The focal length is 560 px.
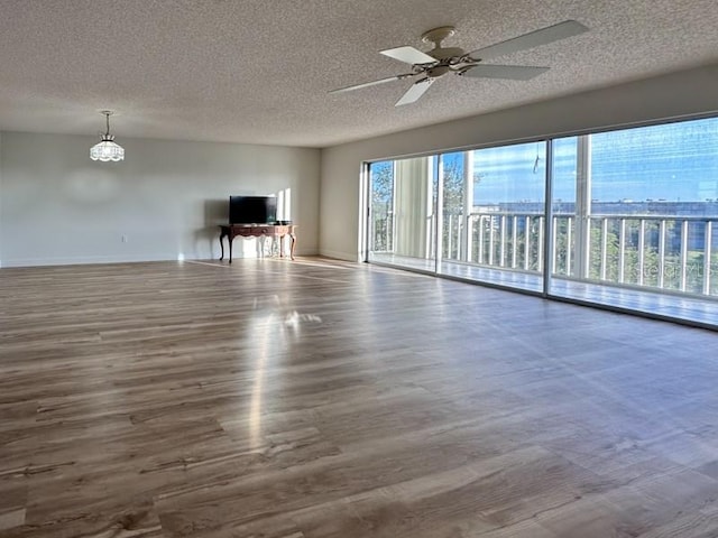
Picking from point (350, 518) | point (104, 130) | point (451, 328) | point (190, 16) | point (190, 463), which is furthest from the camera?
point (104, 130)

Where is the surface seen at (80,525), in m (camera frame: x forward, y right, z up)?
(1.80, -0.90, -0.83)

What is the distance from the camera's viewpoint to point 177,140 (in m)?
9.92

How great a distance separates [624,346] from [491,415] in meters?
1.92

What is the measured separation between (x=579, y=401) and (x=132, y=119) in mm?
6813

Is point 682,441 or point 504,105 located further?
point 504,105

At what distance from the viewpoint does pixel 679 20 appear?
3.58m

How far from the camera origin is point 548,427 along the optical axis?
104 inches

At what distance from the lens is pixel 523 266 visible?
27.4 feet

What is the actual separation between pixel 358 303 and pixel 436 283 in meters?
2.01

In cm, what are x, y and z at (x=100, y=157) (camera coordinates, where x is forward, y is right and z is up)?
(740, -344, 148)

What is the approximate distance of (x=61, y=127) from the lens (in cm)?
832

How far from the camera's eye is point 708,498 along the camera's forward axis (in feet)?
6.57

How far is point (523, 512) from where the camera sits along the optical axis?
6.27ft

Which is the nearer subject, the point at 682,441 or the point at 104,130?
the point at 682,441

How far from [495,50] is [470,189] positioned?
18.8 feet

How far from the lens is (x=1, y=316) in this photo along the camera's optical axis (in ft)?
16.6

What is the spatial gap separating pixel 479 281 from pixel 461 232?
6.68ft

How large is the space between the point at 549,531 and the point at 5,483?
76.5 inches

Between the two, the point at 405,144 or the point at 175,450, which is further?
the point at 405,144

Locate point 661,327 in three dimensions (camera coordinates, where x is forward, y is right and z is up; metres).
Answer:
(4.87, 2.65, -0.52)

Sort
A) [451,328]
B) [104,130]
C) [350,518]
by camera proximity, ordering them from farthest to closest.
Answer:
[104,130] > [451,328] > [350,518]

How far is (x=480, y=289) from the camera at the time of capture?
7059 mm
